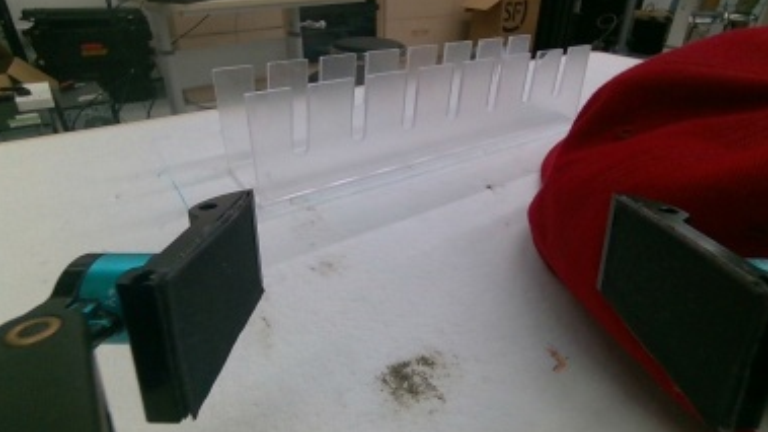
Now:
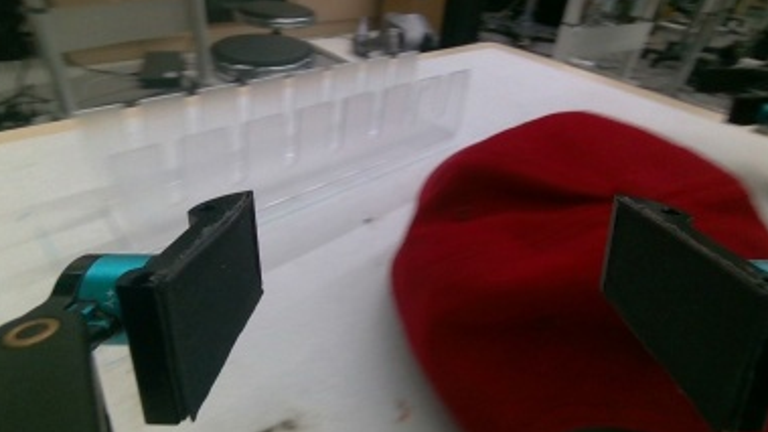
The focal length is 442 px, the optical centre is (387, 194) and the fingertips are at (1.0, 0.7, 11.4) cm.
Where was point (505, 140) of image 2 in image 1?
[676, 52]
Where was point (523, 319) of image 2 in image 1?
[732, 225]
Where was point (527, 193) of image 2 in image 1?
[716, 96]
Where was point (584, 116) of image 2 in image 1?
out of view
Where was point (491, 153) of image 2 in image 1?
[661, 64]
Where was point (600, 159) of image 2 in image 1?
out of view
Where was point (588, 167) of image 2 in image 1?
out of view
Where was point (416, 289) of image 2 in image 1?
[575, 212]
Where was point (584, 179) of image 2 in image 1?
out of view
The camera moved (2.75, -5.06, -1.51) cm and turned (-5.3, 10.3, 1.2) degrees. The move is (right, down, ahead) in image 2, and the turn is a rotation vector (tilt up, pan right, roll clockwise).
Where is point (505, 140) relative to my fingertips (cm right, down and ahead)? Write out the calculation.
Same point in image 1: (676, 52)
Lens distortion: small
Without the rotation = (676, 52) rotated by (5.3, -10.3, -1.2) degrees = (578, 16)
Parallax in y = 16 - 140 = -124 px
Pixels from centre = 16 - 194 = -178 px
Depth = (focal length * move down - pixels from centre * move ahead) / parallax = (442 * (-5.06) - (-178) * (-1.51)) / (-124) = (-2236.52 - 268.78) / (-124) = -2505.3 / (-124) = 20.2 cm
Right of the camera = (x - centre x) * depth / focal length = (505 - 387) * 20.2 / 442 = 5.4 cm
Down from the camera = (y - centre y) * depth / focal length = (140 - 194) * 20.2 / 442 = -2.5 cm
Offset = (right, down, depth) - fingertips = (5.4, -2.5, 20.2) - (1.0, 0.7, 11.4) = (4.4, -3.2, 8.8) cm
Between the fingers? no
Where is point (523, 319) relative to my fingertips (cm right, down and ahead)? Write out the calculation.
Same point in image 1: (732, 225)
Lens distortion: small
Without the rotation = (732, 225) rotated by (5.3, -10.3, -1.2) degrees = (619, 177)
Parallax in y = 177 - 319 = -142 px
Pixels from centre = 177 - 194 = -17 px
Depth = (focal length * move down - pixels from centre * move ahead) / parallax = (442 * (-5.06) - (-17) * (-1.51)) / (-142) = (-2236.52 - 25.67) / (-142) = -2262.19 / (-142) = 15.9 cm
Right of the camera = (x - centre x) * depth / focal length = (523 - 387) * 15.9 / 442 = 4.9 cm
Down from the camera = (y - centre y) * depth / focal length = (319 - 194) * 15.9 / 442 = 4.5 cm
Offset = (right, down, depth) - fingertips = (4.9, 4.5, 15.9) - (1.0, 0.7, 11.4) = (3.9, 3.8, 4.5) cm
Between the fingers? no
